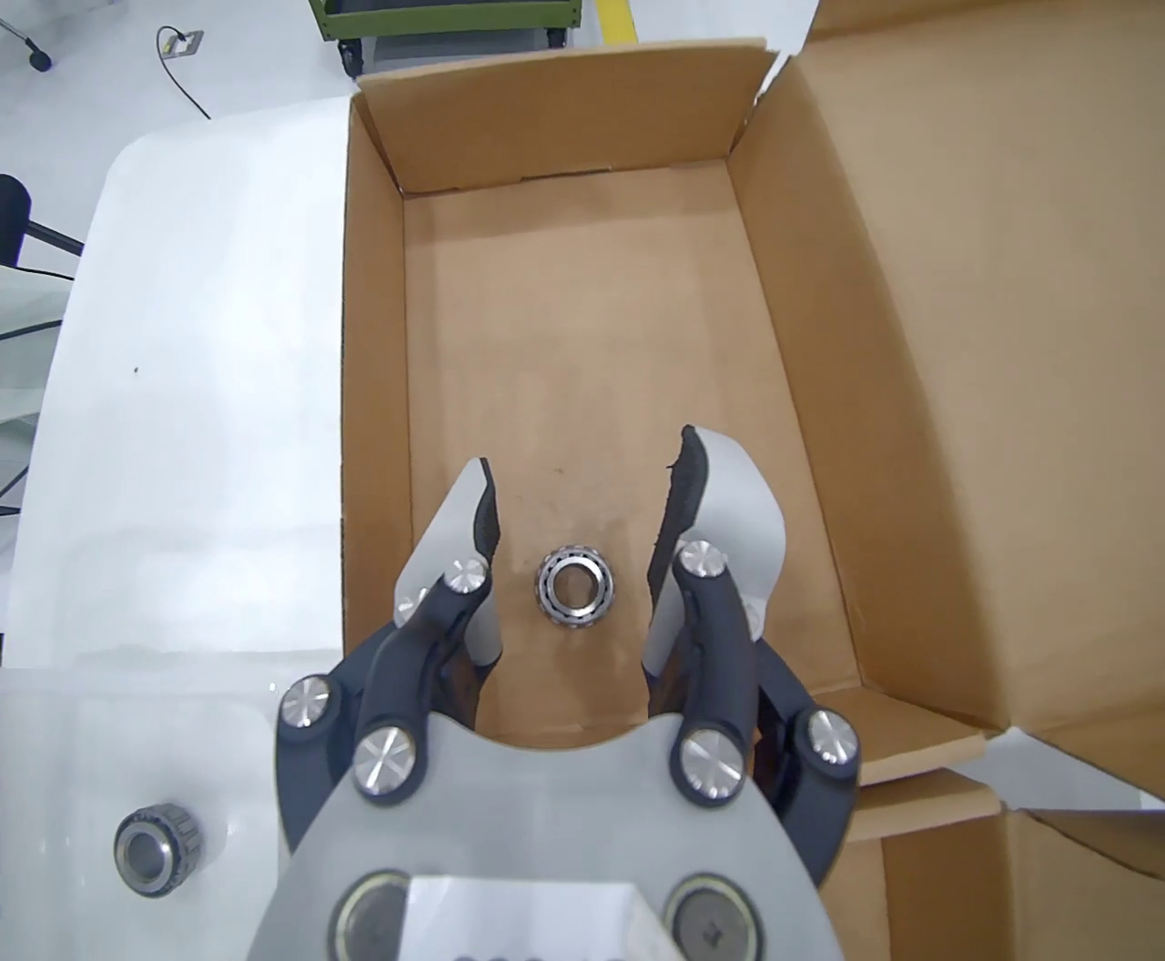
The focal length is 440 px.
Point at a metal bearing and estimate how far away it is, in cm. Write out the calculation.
Pixel: (573, 588)
Endpoints: (574, 545), (574, 628)
Apparent size = 628 − 545 = 83 px
Actual size ≈ 3.5 cm
Depth = focal length × actual size / apparent size = 440 × 3.5 / 83 = 18.6 cm
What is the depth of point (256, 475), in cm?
22.2
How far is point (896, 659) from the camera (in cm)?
16.3
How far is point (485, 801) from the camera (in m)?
0.053
